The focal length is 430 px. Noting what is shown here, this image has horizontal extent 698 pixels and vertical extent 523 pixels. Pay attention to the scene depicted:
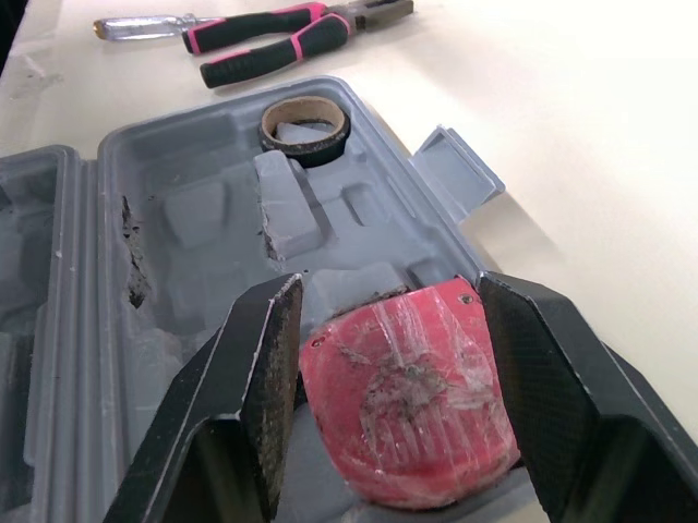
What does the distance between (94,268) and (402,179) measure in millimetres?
120

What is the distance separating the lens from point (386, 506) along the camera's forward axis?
10.6 centimetres

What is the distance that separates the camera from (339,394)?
11.9 centimetres

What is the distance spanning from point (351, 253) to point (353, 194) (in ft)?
0.106

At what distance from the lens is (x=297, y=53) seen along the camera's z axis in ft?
0.878

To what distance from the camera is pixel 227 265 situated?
0.163m

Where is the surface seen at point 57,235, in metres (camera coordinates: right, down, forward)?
(-0.107, -0.009, 0.157)

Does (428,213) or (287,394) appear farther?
(428,213)

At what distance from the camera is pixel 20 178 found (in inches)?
7.09

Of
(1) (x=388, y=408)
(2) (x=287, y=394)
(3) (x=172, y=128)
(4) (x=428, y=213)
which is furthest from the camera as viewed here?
(3) (x=172, y=128)

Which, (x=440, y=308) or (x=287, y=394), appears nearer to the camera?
(x=287, y=394)

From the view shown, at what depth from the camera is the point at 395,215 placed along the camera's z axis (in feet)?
0.554

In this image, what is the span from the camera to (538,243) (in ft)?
0.561

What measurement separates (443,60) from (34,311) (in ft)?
0.831

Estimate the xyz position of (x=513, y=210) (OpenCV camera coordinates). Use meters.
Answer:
(0.071, -0.021, 0.184)

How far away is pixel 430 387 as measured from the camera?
0.118 metres

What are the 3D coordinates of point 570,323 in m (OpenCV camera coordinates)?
(0.036, 0.010, 0.068)

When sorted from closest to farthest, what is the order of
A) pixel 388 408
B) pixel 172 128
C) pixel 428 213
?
pixel 388 408 → pixel 428 213 → pixel 172 128

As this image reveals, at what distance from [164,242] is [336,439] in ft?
0.351

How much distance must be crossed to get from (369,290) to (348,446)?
0.176 feet

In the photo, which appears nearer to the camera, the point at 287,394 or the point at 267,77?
the point at 287,394

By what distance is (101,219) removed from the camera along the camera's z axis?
0.160m

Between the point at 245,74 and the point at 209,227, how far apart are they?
126mm
